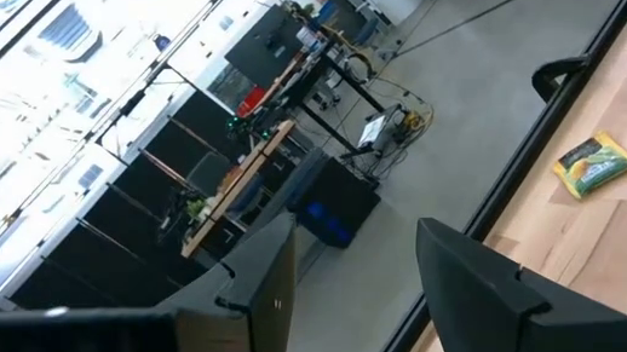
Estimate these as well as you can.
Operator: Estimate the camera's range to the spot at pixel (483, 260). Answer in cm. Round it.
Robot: It's roughly 8 cm from the lens.
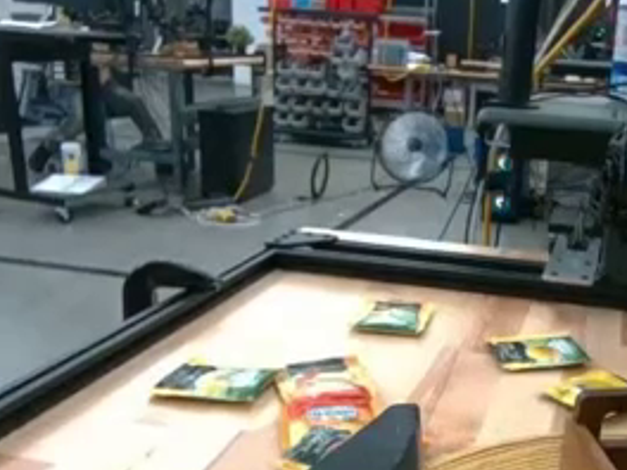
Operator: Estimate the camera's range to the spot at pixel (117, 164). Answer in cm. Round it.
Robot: It's roughly 396 cm from the lens.
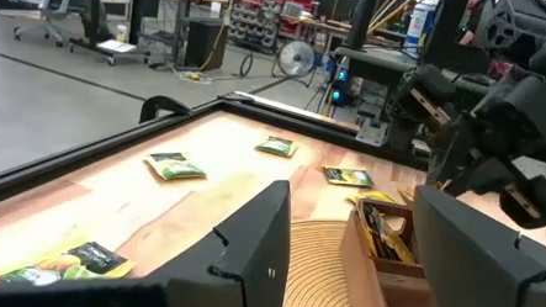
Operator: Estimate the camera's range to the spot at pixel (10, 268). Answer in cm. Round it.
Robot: It's roughly 33 cm from the lens.
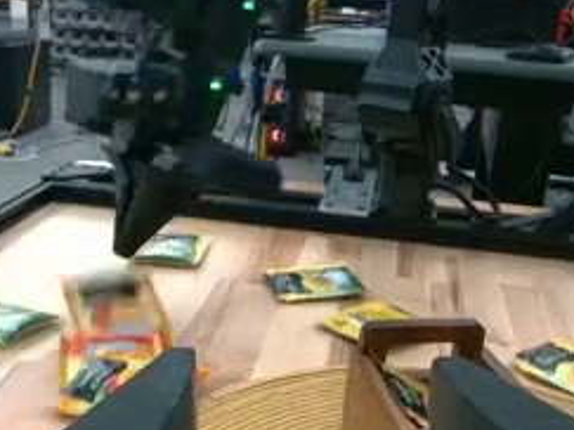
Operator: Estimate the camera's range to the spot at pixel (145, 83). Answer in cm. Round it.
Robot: It's roughly 46 cm from the lens.
